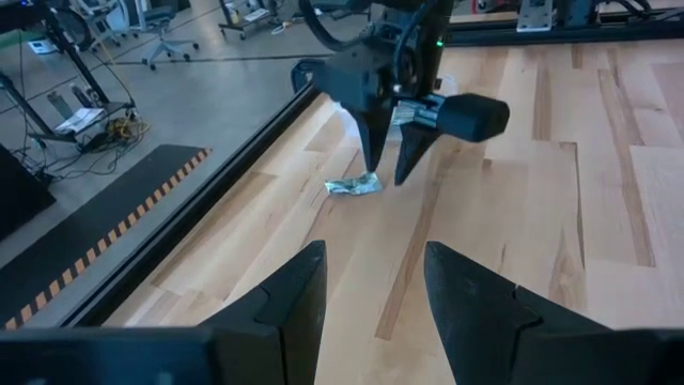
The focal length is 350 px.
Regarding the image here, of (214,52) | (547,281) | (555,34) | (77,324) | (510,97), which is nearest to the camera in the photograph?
(547,281)

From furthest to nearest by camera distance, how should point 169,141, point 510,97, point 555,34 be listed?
point 169,141, point 555,34, point 510,97

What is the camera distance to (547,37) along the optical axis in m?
0.543

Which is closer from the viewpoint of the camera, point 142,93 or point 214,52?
point 142,93

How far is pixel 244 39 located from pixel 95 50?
1.588 meters

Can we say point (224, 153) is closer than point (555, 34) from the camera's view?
No

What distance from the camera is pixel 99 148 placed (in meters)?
2.568

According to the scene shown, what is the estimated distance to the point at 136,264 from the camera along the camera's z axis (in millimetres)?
327

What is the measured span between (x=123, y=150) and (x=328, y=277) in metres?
2.718

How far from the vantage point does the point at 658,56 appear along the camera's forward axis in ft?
1.490

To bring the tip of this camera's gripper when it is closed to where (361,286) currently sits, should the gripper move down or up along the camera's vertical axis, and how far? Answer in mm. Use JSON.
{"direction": "down", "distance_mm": 53}

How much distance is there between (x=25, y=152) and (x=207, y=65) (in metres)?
1.762

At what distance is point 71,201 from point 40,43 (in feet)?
7.281

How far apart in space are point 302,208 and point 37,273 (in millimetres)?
1958

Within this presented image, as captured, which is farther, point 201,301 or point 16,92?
point 16,92

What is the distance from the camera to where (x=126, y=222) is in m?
1.823

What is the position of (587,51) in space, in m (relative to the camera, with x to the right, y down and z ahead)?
(0.352, -0.209, 0.498)

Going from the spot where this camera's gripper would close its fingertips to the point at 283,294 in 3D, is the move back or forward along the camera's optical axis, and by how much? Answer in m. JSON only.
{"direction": "back", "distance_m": 0.039}

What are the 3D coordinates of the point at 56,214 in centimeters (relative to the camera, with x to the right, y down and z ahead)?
(-169.8, 11.0, 201.1)

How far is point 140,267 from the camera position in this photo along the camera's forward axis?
32.9 cm

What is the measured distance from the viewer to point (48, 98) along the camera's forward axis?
2.715 meters

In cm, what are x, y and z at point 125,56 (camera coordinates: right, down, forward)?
(-249.9, -158.7, 390.1)

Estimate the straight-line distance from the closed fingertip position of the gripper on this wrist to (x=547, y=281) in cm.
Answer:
20.2

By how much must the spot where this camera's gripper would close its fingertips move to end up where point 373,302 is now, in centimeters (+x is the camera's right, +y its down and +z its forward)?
(1.2, 6.2, 15.6)

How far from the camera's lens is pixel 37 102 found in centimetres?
287.0

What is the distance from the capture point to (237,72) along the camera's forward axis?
127.18 inches

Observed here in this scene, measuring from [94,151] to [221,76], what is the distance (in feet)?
4.130
